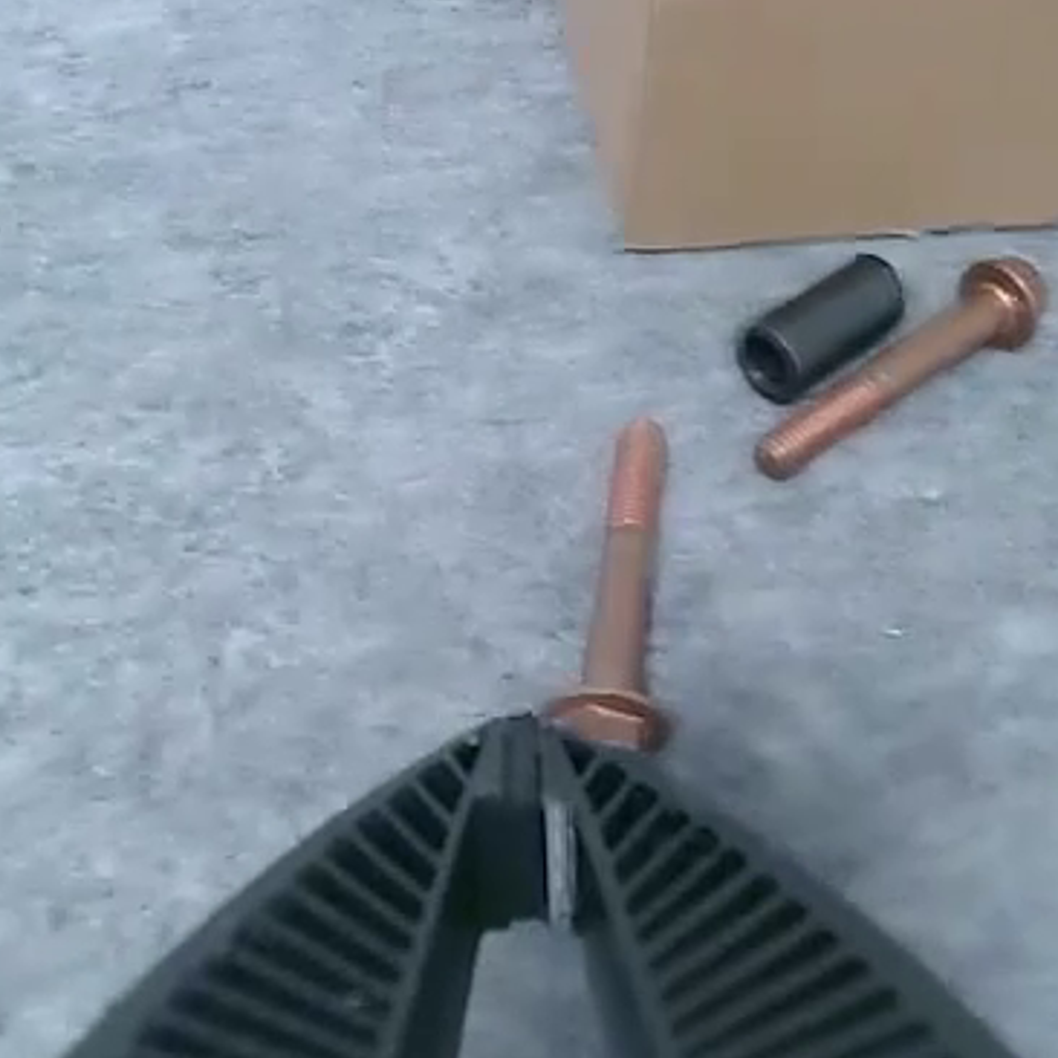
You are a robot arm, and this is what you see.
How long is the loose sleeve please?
about 3.7cm
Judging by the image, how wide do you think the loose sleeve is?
about 1.8cm
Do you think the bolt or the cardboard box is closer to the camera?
the bolt
